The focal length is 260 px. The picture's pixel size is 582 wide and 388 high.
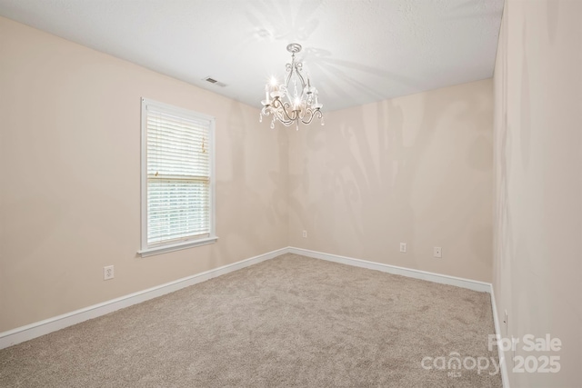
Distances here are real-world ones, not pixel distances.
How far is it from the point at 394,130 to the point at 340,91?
3.03ft

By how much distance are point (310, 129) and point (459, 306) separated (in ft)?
10.5

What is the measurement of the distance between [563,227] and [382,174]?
311cm

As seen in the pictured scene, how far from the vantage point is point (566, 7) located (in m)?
0.66

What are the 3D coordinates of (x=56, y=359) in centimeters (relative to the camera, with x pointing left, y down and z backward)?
(166, 117, -185)

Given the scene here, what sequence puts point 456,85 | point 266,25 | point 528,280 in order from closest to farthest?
point 528,280 < point 266,25 < point 456,85

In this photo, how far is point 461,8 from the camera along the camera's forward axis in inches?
73.7

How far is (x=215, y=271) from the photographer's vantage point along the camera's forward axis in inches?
140

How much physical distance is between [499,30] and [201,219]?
3.56 m

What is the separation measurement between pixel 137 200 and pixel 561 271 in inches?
124

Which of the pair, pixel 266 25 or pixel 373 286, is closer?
pixel 266 25

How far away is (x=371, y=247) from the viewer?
386cm

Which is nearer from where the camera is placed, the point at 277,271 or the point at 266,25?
the point at 266,25

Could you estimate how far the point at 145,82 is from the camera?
2.83 meters

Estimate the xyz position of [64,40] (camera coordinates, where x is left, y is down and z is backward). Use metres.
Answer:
(1.98, -1.34, -2.28)

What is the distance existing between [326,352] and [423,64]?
2.81m

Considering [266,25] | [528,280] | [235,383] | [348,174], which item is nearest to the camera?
[528,280]

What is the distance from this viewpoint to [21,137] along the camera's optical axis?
2.07 m

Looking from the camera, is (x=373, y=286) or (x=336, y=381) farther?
(x=373, y=286)

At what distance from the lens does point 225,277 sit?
3.53m

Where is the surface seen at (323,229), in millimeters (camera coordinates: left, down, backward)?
(-540, 593, -4375)

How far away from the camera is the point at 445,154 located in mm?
3240

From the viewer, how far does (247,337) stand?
2.11 metres
